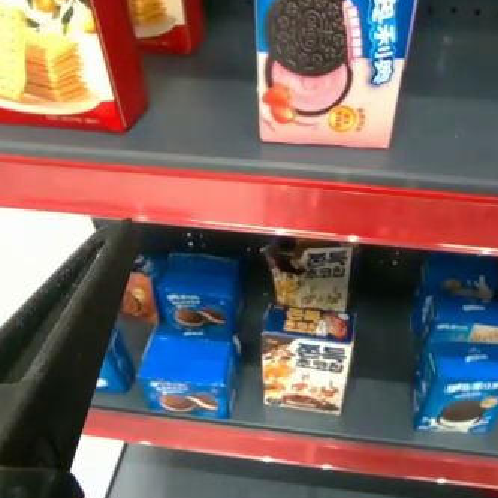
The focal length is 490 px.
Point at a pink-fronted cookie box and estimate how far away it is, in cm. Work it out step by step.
Location: (332, 36)
Edge pixels: (257, 71), (403, 71)
Size in the image = 403 − 257 = 146 px
True size ≈ 9.4 cm
Depth = focal length × true size ÷ size in the image = 490 × 9.4 ÷ 146 = 31.5 cm
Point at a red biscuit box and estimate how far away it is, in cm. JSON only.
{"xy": [6, 59], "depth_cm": 33.6}
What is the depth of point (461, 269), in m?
0.671
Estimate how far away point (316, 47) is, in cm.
30.6
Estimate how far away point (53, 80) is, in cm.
34.2
